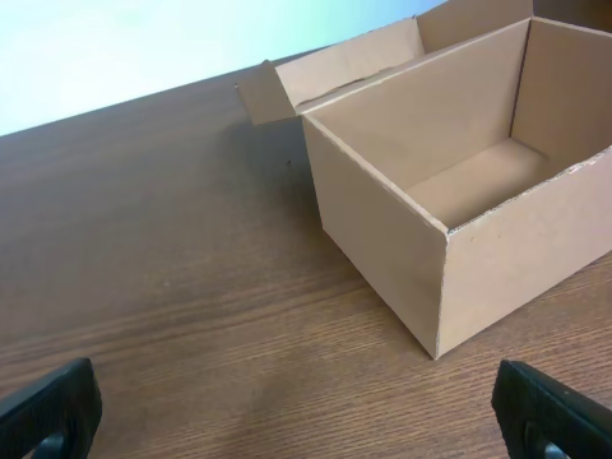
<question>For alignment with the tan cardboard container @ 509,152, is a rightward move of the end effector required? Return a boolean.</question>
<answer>true</answer>
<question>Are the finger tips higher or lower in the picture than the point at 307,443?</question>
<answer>higher</answer>
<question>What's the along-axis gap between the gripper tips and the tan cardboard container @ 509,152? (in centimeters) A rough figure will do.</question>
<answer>28 cm</answer>
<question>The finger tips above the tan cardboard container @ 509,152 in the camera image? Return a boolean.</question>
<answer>false</answer>
